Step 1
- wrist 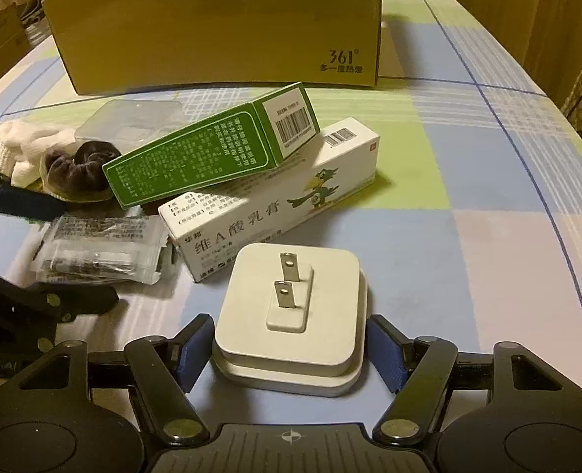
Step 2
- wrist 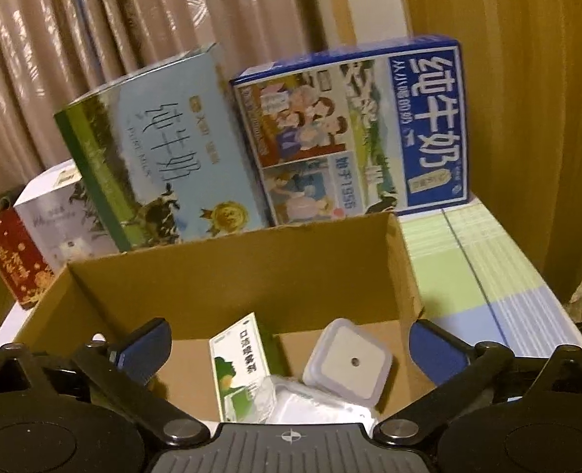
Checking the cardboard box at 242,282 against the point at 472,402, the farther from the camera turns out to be the cardboard box at 242,282.
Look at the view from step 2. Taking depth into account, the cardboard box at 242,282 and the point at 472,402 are 27.4 cm apart.
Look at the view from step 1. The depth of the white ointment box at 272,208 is 19.0 cm.
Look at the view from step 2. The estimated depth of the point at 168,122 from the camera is 37.1 cm.
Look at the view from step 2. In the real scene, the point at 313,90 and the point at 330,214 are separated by 16.6 cm, point to point.
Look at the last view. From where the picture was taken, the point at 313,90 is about 39.6 cm away.
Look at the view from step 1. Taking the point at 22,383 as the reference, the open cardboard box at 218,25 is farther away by 21.1 cm.
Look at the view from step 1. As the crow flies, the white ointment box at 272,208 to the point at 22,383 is 14.6 cm.
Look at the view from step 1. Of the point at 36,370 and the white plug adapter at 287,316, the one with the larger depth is the white plug adapter at 287,316.
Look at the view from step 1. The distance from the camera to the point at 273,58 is 29.5 cm.
